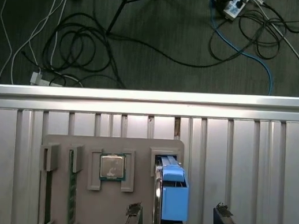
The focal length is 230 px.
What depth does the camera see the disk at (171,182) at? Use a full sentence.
Judging by eye, the disk at (171,182) is 18.0 centimetres from the camera.
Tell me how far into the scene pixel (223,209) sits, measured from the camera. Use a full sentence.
From where the picture was taken, pixel (223,209) is about 13.6 centimetres away.
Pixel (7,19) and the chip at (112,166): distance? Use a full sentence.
Measured point to point, pixel (7,19) and the chip at (112,166) are 132.5 centimetres apart.
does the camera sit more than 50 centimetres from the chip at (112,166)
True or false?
false
